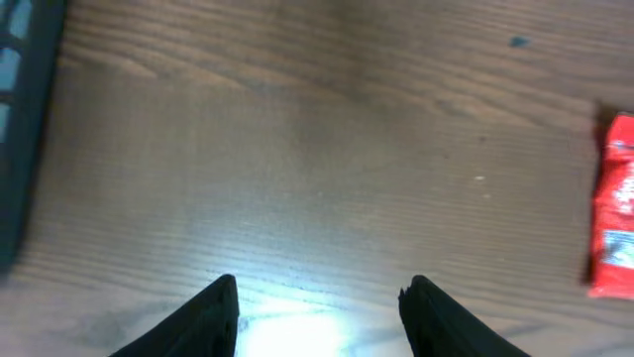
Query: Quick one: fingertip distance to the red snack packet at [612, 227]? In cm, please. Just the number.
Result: 32.5
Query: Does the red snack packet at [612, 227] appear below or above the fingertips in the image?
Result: above
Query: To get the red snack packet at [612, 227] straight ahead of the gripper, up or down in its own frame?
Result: down
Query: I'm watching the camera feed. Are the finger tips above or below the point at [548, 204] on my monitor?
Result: below
